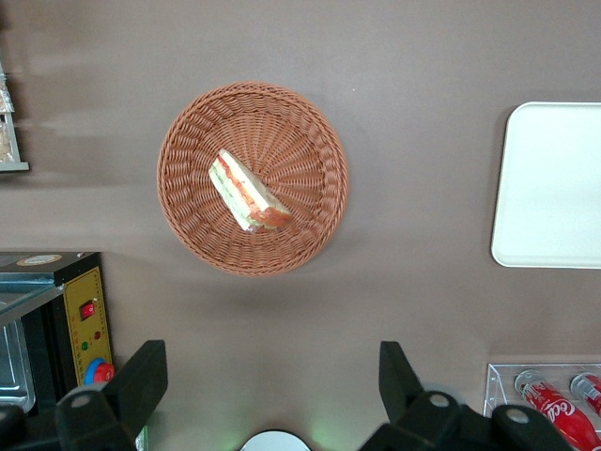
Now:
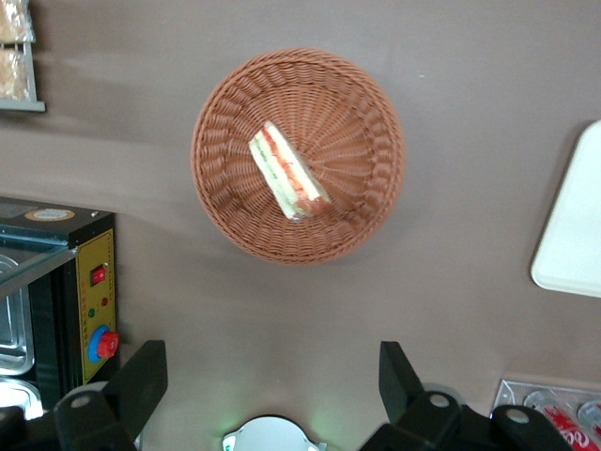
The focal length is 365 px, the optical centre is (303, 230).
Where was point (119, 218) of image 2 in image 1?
[104, 256]
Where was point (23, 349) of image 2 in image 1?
[25, 388]
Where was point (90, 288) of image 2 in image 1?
[81, 323]
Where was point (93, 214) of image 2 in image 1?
[79, 255]
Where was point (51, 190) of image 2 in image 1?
[41, 239]
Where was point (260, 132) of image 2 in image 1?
[217, 160]
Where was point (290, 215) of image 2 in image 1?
[246, 227]
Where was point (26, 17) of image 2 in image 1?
[5, 92]
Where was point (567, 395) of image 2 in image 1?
[556, 370]
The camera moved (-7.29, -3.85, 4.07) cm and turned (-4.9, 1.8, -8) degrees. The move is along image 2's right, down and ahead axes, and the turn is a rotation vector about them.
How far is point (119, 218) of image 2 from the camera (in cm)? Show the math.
Same point in image 1: (104, 256)
Lens distortion: small
Corrected for the turn = (104, 256) rotated by (4.9, -1.8, 8) degrees = (89, 196)
Shift in x = 89 − 119 = -30 px
Pixels from centre = 89 − 303 = -214 px
Depth = (focal length × move right − pixels from centre × move ahead) ÷ shift = (365 × (-7.29) − (-214) × 4.07) ÷ (-30) = (-2660.85 − (-870.98)) ÷ (-30) = -1789.87 ÷ (-30) = 59.7 cm
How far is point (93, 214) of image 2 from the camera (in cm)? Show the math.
Same point in image 1: (79, 255)
Lens distortion: small
Corrected for the turn = (79, 255) rotated by (4.9, -1.8, 8) degrees = (63, 191)
Shift in x = 63 − 93 = -30 px
Pixels from centre = 63 − 303 = -240 px
Depth = (focal length × move right − pixels from centre × move ahead) ÷ shift = (365 × (-7.29) − (-240) × 4.07) ÷ (-30) = (-2660.85 − (-976.8)) ÷ (-30) = -1684.05 ÷ (-30) = 56.1 cm
